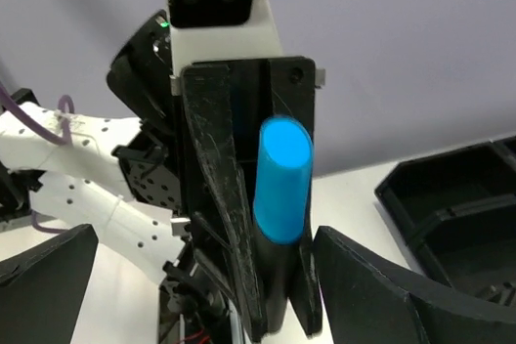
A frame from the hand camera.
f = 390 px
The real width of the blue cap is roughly 0.7 in.
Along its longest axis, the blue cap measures 1.7 in.
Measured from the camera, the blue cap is 4.6 in away.
